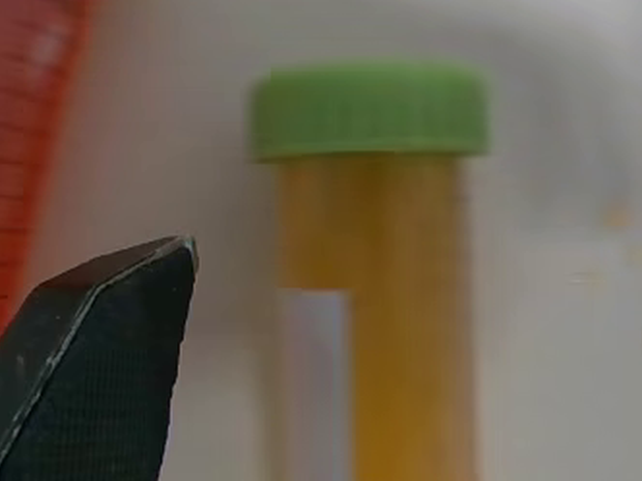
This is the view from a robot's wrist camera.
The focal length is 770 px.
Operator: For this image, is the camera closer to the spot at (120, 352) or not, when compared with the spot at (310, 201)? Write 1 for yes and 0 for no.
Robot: 1
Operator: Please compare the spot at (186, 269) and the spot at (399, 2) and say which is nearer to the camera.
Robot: spot at (186, 269)
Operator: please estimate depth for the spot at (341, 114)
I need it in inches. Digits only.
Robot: 4.2
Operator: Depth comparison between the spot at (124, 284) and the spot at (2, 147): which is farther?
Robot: spot at (2, 147)
